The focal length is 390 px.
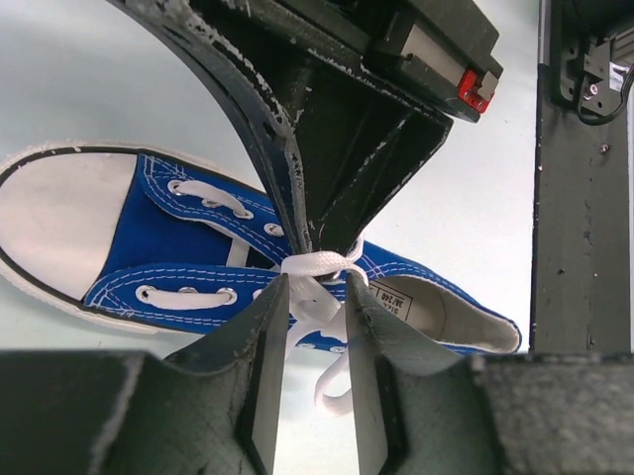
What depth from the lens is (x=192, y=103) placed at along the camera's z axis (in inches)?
8.77

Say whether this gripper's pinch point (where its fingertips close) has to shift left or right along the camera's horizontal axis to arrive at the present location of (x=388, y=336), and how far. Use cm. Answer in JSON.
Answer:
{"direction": "right", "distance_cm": 1.8}

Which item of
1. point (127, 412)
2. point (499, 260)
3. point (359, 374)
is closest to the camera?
point (127, 412)

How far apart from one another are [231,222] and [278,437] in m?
0.134

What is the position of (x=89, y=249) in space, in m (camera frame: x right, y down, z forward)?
(-0.095, 0.004, 0.158)

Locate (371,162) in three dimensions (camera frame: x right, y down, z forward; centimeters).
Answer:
(1.7, -2.6, 13.0)

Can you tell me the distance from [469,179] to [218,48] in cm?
26.4

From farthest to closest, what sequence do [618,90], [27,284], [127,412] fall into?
[618,90] > [27,284] > [127,412]

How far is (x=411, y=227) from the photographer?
0.901 ft

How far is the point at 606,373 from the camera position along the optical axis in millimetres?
34

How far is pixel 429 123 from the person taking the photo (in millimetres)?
126

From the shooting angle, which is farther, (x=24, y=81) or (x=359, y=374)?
(x=24, y=81)

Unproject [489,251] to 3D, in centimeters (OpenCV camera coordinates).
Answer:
(13.3, 0.9, 30.2)

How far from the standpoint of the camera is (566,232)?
33.4 cm

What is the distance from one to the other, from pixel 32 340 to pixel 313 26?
0.194 metres

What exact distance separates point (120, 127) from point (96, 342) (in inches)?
4.47

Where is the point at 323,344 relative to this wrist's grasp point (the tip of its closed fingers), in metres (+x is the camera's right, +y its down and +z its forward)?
(0.003, 0.036, 0.048)

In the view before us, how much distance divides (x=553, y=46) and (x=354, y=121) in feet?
1.102

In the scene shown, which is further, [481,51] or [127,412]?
[481,51]

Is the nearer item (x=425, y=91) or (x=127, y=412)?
(x=127, y=412)

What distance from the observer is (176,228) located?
0.173 metres

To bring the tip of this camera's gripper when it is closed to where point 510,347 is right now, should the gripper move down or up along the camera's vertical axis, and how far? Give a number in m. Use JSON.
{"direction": "down", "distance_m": 0.036}

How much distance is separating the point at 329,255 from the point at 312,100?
5.8 cm

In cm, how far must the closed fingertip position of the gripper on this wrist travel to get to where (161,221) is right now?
7.6

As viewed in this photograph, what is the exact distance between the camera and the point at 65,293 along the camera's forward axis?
16.2 centimetres

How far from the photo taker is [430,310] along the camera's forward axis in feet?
0.815

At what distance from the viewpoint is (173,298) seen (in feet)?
0.534
